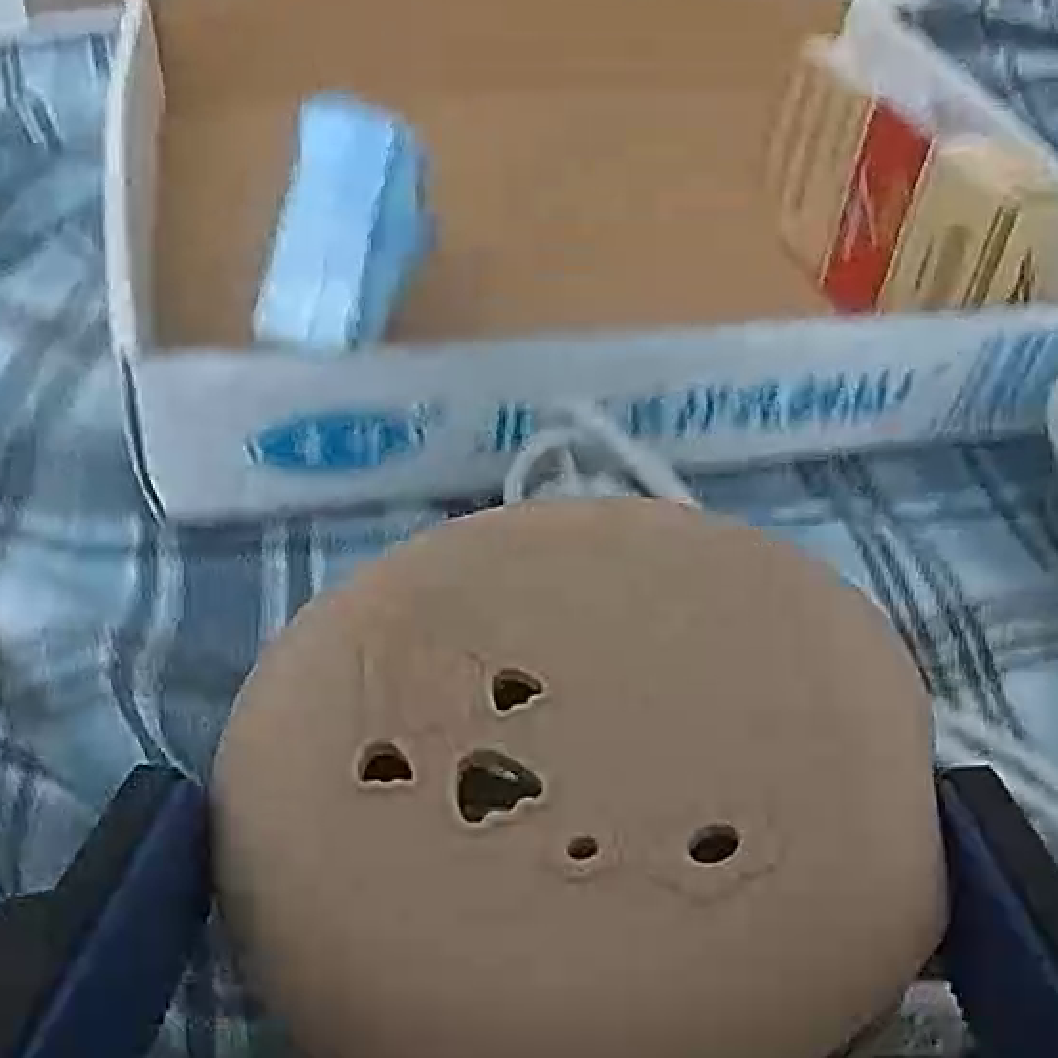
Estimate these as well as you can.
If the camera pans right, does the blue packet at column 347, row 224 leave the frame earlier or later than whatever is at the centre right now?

Earlier.

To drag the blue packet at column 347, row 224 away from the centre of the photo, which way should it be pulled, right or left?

Left.

